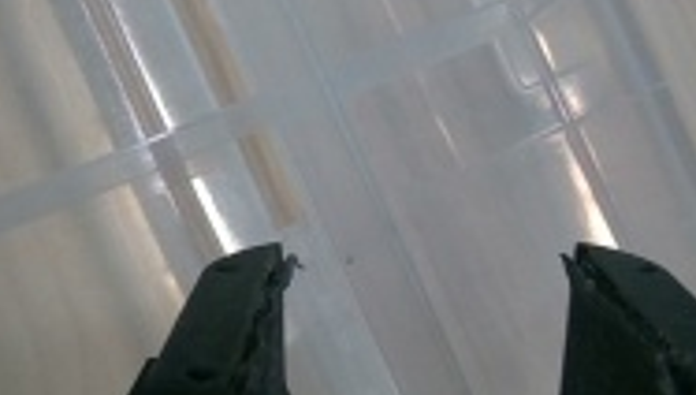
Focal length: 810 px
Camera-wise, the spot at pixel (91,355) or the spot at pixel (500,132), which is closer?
spot at pixel (91,355)

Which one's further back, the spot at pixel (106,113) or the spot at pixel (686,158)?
spot at pixel (686,158)

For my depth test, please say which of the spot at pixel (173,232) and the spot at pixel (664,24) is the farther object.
spot at pixel (664,24)

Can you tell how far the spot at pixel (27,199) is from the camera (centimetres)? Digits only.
27.0

